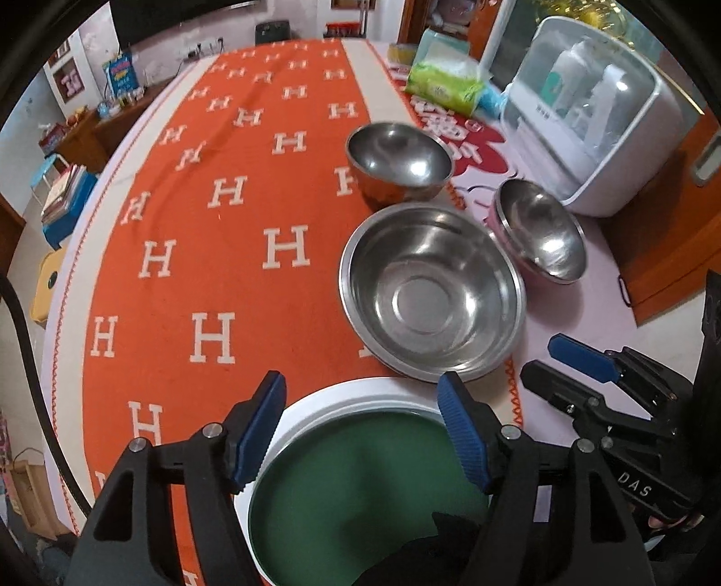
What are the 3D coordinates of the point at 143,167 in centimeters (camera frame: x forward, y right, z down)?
(29.8, -33.9, -21.7)

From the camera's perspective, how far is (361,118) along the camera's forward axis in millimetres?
356

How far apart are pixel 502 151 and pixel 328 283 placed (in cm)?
37.6

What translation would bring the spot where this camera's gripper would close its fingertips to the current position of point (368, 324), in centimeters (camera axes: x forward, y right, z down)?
(6.7, 0.7, -2.1)

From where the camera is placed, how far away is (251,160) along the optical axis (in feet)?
1.001

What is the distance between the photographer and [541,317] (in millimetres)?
257

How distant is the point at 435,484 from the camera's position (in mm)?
171

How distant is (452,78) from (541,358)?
18.70 inches

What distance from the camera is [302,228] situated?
0.887 feet

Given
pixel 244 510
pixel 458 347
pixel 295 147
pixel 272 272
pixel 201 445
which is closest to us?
pixel 201 445

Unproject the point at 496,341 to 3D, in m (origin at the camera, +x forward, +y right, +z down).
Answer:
(0.200, 0.109, 0.029)

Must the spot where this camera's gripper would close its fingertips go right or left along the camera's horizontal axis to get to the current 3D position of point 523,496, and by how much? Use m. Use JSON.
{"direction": "right", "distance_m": 0.041}

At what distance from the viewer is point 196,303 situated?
23.2cm

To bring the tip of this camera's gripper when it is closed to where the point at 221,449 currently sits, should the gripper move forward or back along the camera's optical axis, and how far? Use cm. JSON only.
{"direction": "back", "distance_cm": 6.2}

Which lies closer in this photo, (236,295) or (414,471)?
(414,471)

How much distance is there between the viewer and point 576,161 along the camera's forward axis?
0.806ft

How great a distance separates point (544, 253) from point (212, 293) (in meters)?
0.343

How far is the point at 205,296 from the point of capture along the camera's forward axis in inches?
9.27

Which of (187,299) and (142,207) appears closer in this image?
(187,299)

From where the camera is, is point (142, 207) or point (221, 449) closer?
point (221, 449)

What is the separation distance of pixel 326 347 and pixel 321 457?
9.2cm

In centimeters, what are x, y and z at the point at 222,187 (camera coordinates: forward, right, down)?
(28.5, -16.5, -14.2)

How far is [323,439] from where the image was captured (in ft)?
0.557

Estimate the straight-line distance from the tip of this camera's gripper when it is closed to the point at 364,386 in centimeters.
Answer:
7.4

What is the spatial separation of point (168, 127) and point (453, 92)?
1.697 feet

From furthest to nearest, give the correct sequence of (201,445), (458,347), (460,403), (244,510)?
1. (458,347)
2. (244,510)
3. (460,403)
4. (201,445)

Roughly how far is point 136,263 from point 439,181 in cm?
34.3
